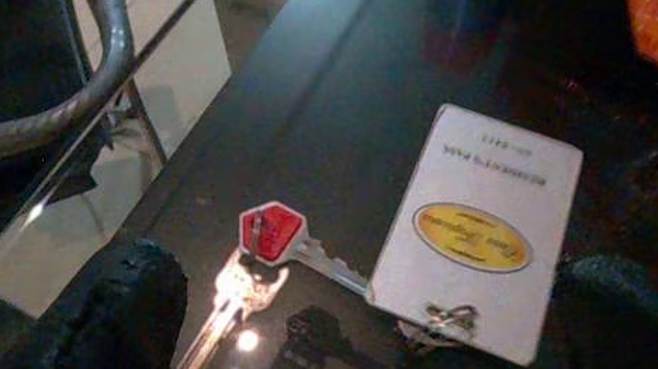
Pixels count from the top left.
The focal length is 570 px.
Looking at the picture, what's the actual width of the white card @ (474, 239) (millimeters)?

Approximately 51 mm.

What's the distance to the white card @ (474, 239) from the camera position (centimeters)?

Approximately 17.5 cm.

